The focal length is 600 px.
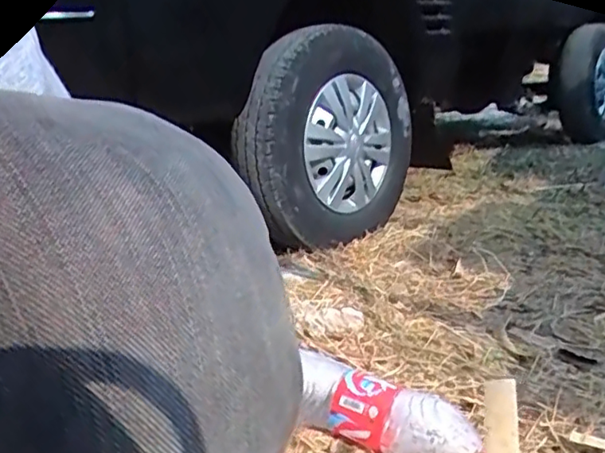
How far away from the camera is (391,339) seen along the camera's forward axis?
1.015 meters

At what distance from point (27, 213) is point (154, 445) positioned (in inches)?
2.08

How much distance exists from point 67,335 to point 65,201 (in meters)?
0.027

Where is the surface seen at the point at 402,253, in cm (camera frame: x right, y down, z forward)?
(24.5, 6.7, 148.0)

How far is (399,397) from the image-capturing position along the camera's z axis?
715 millimetres

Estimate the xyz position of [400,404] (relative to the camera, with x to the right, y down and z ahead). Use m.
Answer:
(0.115, 0.209, 0.710)

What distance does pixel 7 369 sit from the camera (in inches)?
4.39

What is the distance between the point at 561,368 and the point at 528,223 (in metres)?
0.608

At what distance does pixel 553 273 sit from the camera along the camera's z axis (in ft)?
3.997

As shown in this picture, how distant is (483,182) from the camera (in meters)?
2.132

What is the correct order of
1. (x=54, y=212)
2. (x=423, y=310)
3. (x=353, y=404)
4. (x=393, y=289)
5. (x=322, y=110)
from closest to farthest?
(x=54, y=212) < (x=353, y=404) < (x=423, y=310) < (x=393, y=289) < (x=322, y=110)

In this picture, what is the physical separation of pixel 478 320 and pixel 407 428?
42.3 cm

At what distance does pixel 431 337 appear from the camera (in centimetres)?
98.5

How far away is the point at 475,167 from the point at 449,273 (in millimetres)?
1106

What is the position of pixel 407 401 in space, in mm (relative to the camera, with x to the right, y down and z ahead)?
(124, 206, 707)

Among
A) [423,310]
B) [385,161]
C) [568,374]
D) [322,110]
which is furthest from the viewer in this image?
[385,161]

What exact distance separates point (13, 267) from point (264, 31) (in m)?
1.332

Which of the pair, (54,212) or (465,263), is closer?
(54,212)

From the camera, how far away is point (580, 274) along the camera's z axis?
1.202 m

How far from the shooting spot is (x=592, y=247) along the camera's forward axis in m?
1.319

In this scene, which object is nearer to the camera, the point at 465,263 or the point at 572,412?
the point at 572,412

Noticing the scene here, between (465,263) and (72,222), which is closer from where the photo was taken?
(72,222)

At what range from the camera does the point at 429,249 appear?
4.705ft
